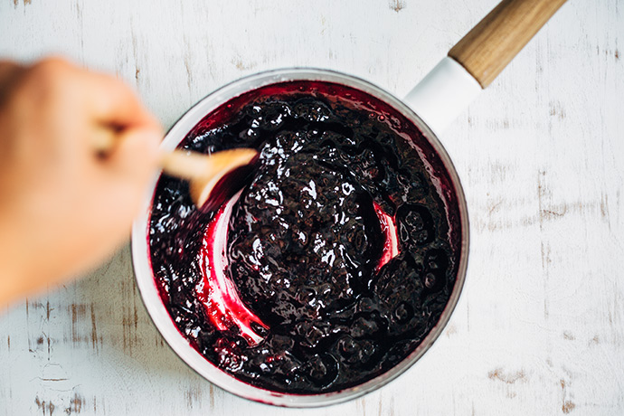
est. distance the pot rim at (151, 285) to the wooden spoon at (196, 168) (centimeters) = 6.3
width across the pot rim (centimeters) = 16.9
